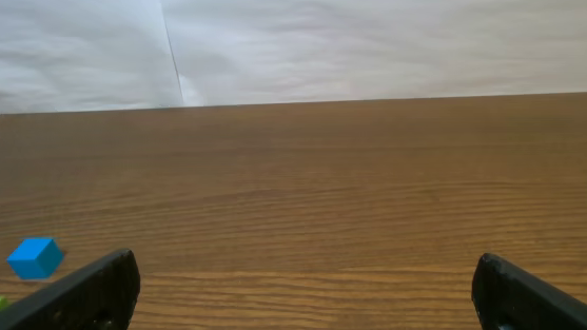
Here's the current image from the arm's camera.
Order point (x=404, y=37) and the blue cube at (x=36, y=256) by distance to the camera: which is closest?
The blue cube at (x=36, y=256).
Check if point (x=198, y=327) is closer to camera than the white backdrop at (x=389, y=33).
Yes.
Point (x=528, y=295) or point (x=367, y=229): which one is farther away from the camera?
Point (x=367, y=229).
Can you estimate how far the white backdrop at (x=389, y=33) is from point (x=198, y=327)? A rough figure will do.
505 millimeters.
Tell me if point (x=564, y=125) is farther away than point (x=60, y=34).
No.
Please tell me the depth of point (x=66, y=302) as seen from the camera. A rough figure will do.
73 millimeters.
